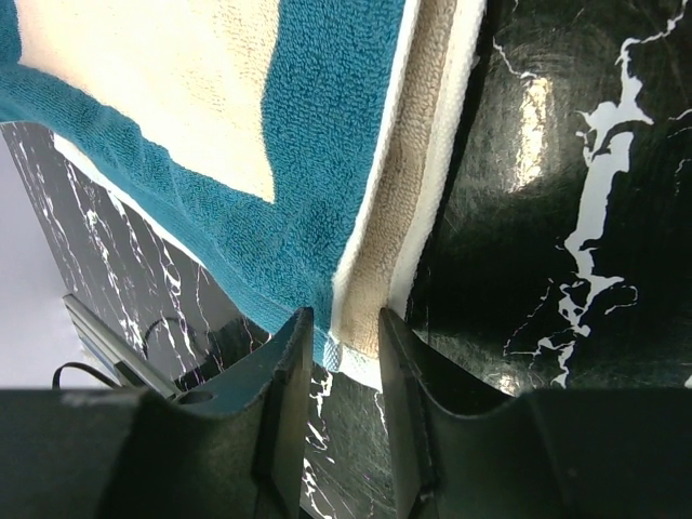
Question: I'd like the distance from the camera to the point at (667, 189).
(A) 8 centimeters (B) 15 centimeters
Answer: (A) 8 centimeters

Question: I'd like the distance from the camera to the point at (172, 304).
(A) 63 centimeters (B) 31 centimeters (C) 128 centimeters (D) 15 centimeters
Answer: (B) 31 centimeters

Question: I'd like the distance from the camera to the point at (482, 420).
(A) 8 centimeters (B) 2 centimeters (C) 4 centimeters (D) 1 centimeter
Answer: (C) 4 centimeters

Question: I'd like the distance from the camera to the point at (116, 296).
(A) 42 centimeters (B) 63 centimeters
Answer: (A) 42 centimeters

Question: I'd like the distance from the camera to the point at (58, 337).
(A) 66 centimeters (B) 32 centimeters
Answer: (A) 66 centimeters

Question: I'd like the distance from the camera to the point at (25, 79).
(A) 54 centimeters (B) 26 centimeters (C) 111 centimeters
Answer: (B) 26 centimeters

